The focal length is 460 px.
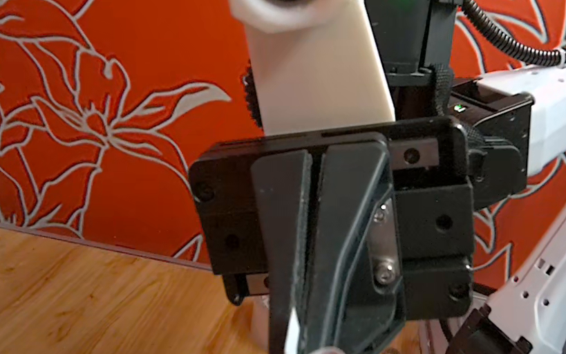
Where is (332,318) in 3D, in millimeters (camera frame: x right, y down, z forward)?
(13, 32, 113)

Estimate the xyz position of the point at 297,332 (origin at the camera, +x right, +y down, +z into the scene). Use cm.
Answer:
(0.4, 3.5, 11.1)

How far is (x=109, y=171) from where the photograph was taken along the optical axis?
31.83 inches

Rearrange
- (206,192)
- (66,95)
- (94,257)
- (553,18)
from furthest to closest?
(66,95), (94,257), (553,18), (206,192)

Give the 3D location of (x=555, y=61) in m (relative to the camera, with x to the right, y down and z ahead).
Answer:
(0.191, -0.075, 0.301)

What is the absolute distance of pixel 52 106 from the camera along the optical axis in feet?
2.593

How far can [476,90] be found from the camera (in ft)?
0.889

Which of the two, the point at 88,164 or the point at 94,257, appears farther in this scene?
the point at 88,164

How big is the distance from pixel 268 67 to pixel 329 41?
0.024 metres

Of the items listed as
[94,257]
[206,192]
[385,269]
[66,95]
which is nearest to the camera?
[385,269]

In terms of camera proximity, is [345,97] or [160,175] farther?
[160,175]

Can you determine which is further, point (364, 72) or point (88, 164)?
point (88, 164)

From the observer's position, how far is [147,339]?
22.47 inches

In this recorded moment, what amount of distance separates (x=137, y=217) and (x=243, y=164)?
0.693m

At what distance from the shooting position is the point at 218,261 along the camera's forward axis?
7.52 inches

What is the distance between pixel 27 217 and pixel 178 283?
350 millimetres

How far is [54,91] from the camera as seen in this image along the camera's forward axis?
78.2 centimetres

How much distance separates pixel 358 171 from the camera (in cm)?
14.4

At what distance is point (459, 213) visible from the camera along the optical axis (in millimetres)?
161

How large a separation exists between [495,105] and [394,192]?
0.423ft

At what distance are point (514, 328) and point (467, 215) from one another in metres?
0.274

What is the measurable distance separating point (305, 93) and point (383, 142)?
35mm

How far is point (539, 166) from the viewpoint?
27.7 centimetres
